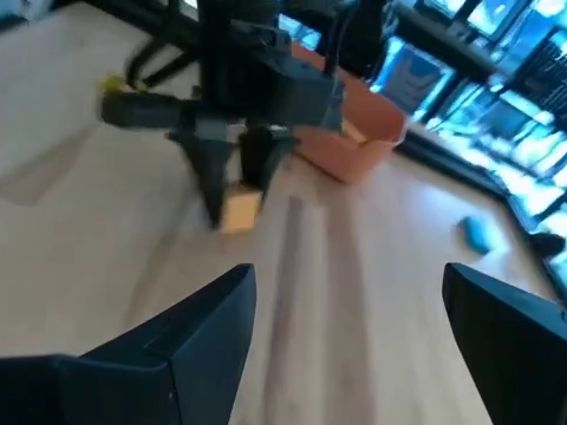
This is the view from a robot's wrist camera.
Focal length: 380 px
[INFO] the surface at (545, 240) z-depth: 57 cm
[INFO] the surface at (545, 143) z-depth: 333 cm
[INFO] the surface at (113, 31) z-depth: 50 cm
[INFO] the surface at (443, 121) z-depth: 349 cm
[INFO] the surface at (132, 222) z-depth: 30 cm
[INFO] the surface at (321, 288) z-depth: 34 cm
